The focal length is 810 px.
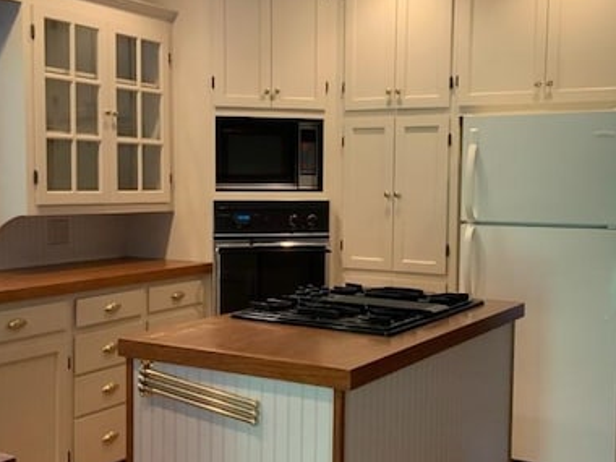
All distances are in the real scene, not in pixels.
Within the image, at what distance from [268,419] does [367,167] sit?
89.8 inches

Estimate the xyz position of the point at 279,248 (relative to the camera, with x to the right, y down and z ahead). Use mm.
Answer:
(-140, 89, 4048)

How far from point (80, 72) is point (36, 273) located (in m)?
0.90

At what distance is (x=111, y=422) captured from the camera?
11.7 ft

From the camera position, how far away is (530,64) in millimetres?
3630

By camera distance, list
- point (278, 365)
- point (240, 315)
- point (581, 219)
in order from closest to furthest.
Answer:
point (278, 365)
point (240, 315)
point (581, 219)

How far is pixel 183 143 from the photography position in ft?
13.4

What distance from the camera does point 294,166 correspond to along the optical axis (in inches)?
162

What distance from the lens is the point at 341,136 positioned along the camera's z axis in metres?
4.12

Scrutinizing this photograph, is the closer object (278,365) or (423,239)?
(278,365)

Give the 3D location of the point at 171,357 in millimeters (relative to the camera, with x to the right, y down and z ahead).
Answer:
(-345, 319, 2060)

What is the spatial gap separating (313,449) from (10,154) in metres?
2.19

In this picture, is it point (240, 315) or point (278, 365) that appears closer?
point (278, 365)

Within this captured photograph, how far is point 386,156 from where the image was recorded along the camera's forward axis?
3995mm

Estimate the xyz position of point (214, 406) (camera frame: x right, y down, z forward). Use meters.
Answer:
(-0.23, 0.43, 2.00)

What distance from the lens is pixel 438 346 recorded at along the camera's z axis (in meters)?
2.19

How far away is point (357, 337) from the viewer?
2.15 meters

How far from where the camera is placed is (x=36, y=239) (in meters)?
3.82

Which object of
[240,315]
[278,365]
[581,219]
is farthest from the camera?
[581,219]

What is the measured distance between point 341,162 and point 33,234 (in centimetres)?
152

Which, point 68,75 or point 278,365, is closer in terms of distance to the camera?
point 278,365

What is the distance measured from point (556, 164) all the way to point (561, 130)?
0.15 metres

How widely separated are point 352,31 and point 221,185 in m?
1.01
